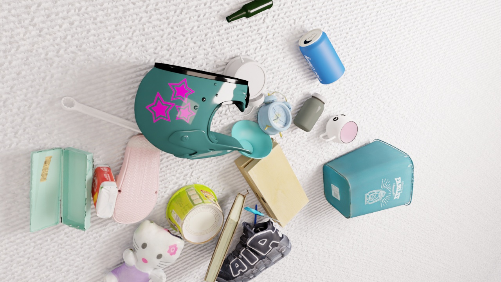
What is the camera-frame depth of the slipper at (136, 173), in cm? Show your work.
Edges: (141, 134), (132, 223)
Actual size across the view: about 21.5 cm
Size in pixels = sqrt((141 - 132)^2 + (223 - 134)^2) = 89 px
Focal length: about 360 px
Distance from the camera = focal length * actual size / size in pixels = 360 * 21.5 / 89 = 87.0 cm
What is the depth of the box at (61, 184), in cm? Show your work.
Edges: (71, 147), (71, 227)
Actual size across the view: about 17.1 cm
Size in pixels = 227 - 147 = 80 px
Distance from the camera = focal length * actual size / size in pixels = 360 * 17.1 / 80 = 77.0 cm
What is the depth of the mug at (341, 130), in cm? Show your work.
Edges: (320, 135), (356, 135)
Actual size across the view: about 11.2 cm
Size in pixels = 356 - 320 = 36 px
Distance from the camera = focal length * actual size / size in pixels = 360 * 11.2 / 36 = 112.0 cm
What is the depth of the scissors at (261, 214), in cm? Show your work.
Edges: (246, 206), (278, 222)
Actual size across the view: about 10.4 cm
Size in pixels = sqrt((278 - 246)^2 + (222 - 206)^2) = 36 px
Distance from the camera = focal length * actual size / size in pixels = 360 * 10.4 / 36 = 104.0 cm
